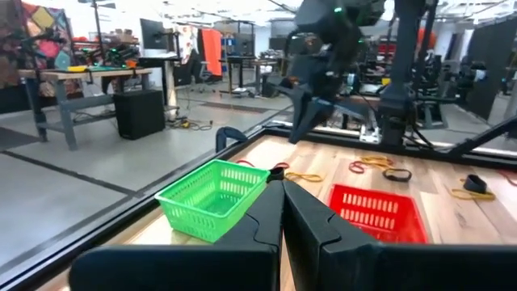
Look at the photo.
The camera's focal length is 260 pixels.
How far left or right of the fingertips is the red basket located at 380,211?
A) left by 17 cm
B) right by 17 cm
B

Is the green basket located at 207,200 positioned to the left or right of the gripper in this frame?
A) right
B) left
B

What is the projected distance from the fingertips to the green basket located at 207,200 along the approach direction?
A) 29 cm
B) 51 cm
A

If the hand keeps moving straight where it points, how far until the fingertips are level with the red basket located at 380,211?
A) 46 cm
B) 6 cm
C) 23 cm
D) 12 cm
C

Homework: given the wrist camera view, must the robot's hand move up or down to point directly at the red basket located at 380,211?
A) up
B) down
B

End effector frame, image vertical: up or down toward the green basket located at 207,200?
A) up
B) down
B

